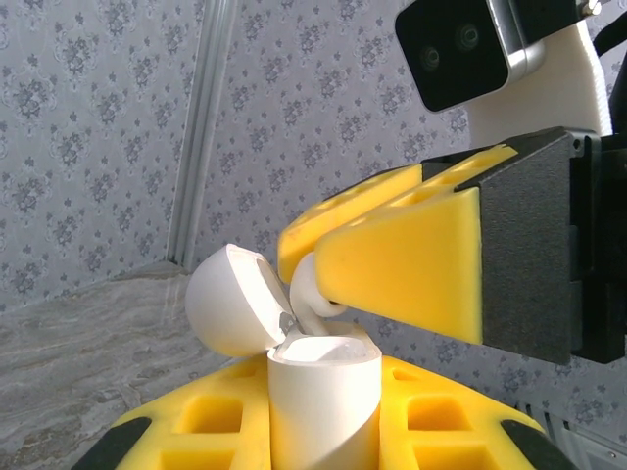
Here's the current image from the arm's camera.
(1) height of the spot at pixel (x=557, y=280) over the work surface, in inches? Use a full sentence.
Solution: Relative to the work surface, the height of the spot at pixel (x=557, y=280) is 13.7 inches.
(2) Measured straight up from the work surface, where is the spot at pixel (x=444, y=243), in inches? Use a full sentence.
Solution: Relative to the work surface, the height of the spot at pixel (x=444, y=243) is 13.8 inches.
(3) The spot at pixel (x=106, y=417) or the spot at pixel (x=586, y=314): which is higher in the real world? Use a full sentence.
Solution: Of the spot at pixel (x=106, y=417) and the spot at pixel (x=586, y=314), the spot at pixel (x=586, y=314) is higher.
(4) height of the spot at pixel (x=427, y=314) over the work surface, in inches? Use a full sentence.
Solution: Relative to the work surface, the height of the spot at pixel (x=427, y=314) is 13.2 inches.
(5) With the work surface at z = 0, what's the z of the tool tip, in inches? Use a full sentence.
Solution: To bring its tips level with the work surface, the hand must descend 12.2 inches.
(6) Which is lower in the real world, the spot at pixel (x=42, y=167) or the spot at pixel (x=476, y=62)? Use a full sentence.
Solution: Of the spot at pixel (x=42, y=167) and the spot at pixel (x=476, y=62), the spot at pixel (x=42, y=167) is lower.
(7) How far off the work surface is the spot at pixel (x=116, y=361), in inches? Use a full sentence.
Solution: Measured up from the work surface, the spot at pixel (x=116, y=361) is at 0.0 inches.
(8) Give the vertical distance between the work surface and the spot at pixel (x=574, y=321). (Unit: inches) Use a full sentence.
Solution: The spot at pixel (x=574, y=321) is 13.3 inches above the work surface.
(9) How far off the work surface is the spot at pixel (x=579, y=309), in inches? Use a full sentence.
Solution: The spot at pixel (x=579, y=309) is 13.4 inches above the work surface.
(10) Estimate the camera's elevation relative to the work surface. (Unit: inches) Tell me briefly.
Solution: The camera is 14.5 inches above the work surface.
